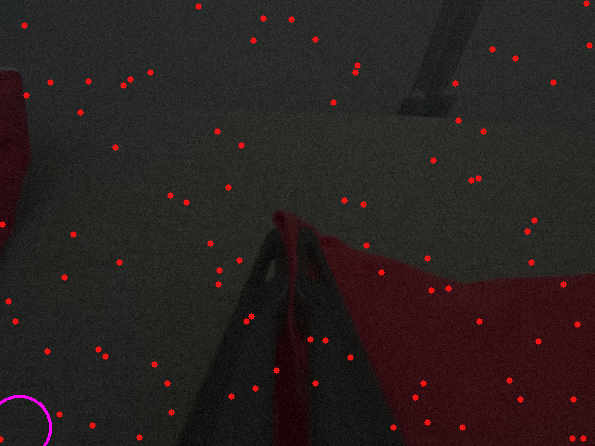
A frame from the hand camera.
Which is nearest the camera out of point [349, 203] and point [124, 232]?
point [124, 232]
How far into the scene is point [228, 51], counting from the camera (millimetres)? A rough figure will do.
490 mm
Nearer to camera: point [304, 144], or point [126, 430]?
point [126, 430]
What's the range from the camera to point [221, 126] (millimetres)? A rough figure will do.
225 mm
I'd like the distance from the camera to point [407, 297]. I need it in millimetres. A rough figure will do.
141 mm
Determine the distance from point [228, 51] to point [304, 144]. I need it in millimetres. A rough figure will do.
357 mm
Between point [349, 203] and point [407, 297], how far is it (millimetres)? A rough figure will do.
60 mm
